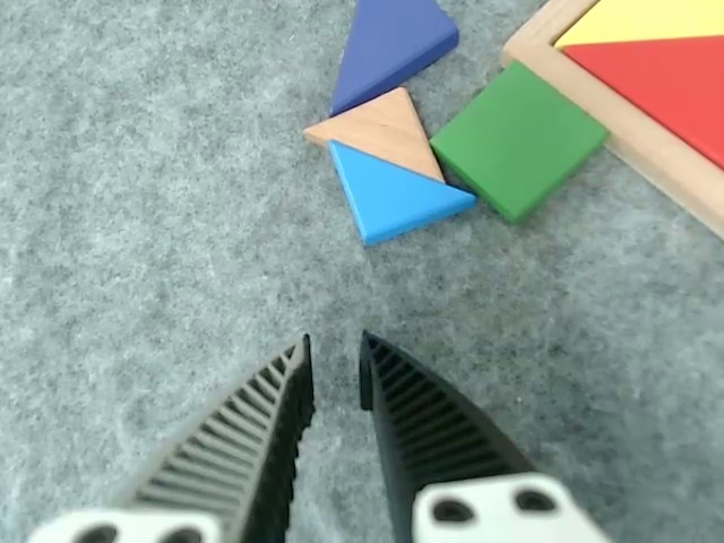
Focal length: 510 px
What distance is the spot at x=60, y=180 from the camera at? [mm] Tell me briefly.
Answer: 181 mm.
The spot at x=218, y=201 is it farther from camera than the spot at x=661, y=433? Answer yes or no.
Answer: Yes.
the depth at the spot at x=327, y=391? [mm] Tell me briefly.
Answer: About 147 mm from the camera.
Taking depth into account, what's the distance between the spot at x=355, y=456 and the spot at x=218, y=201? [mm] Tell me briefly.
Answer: Around 89 mm, point to point.
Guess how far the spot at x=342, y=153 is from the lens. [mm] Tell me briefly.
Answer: Roughly 156 mm from the viewpoint.
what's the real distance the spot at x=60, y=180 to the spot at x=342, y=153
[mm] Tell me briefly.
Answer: Estimated: 102 mm.
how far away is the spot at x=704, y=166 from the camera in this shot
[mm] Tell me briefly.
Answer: 135 mm.
